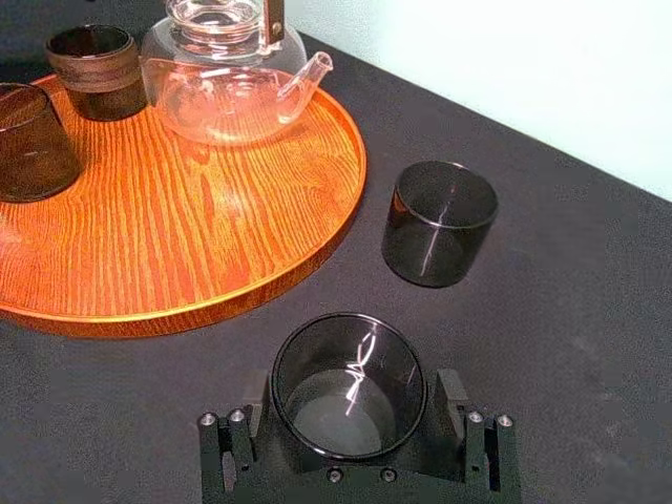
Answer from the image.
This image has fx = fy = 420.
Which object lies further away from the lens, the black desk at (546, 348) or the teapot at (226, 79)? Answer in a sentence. Given the black desk at (546, 348) and the teapot at (226, 79), the farther one from the lens is the teapot.
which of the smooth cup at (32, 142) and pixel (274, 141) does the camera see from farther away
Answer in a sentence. Comparing how far the smooth cup at (32, 142) and pixel (274, 141) are from the camera, the farther is pixel (274, 141).
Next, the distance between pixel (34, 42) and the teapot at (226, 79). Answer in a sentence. As the crow flies, pixel (34, 42) to the teapot at (226, 79) is 33.0 cm.
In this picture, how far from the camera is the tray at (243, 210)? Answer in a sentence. The camera sees the tray at (243, 210) at a depth of 30.9 cm.
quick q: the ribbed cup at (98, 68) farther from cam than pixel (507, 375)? Yes
